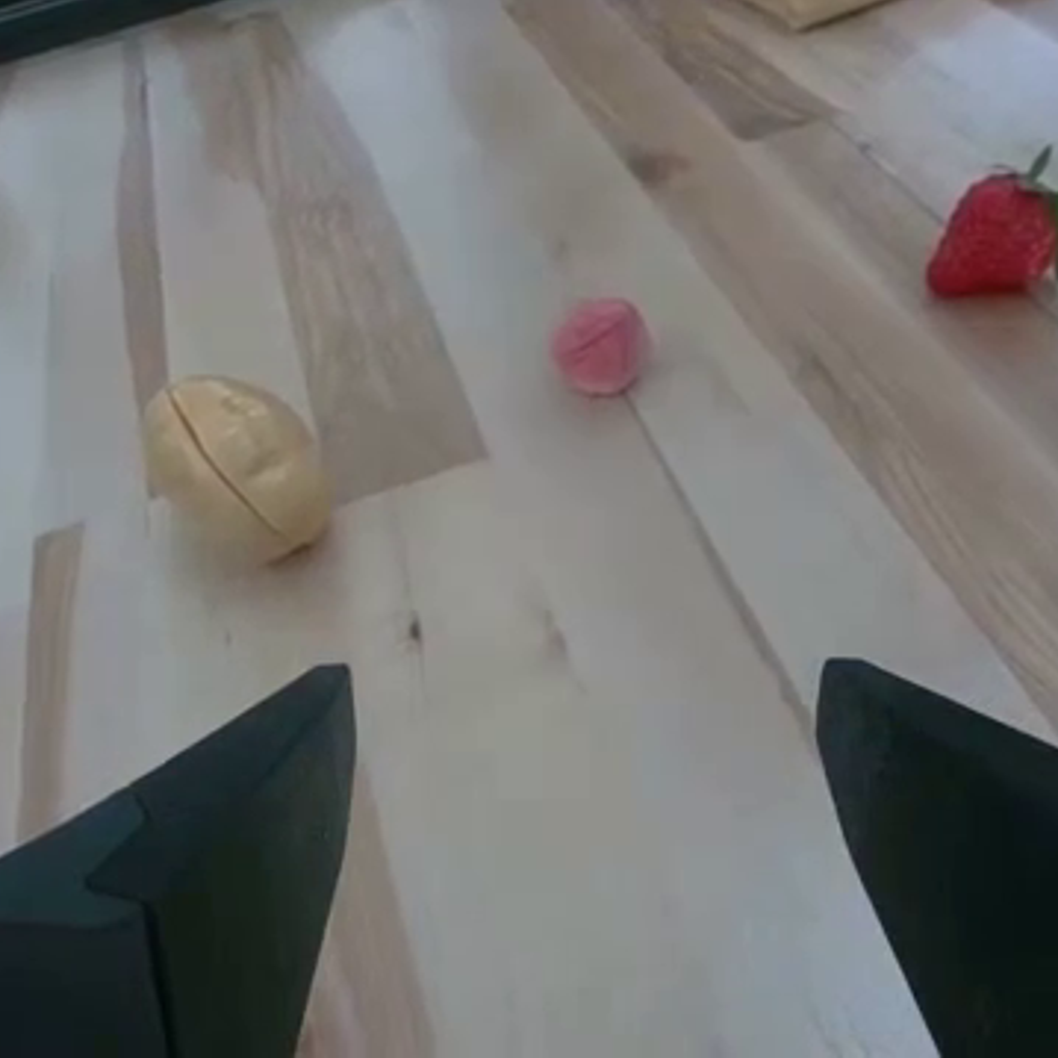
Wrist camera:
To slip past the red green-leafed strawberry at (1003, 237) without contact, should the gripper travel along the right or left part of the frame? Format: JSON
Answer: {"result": "left"}
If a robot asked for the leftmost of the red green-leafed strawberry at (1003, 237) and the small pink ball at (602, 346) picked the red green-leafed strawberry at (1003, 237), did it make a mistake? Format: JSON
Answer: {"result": "yes"}
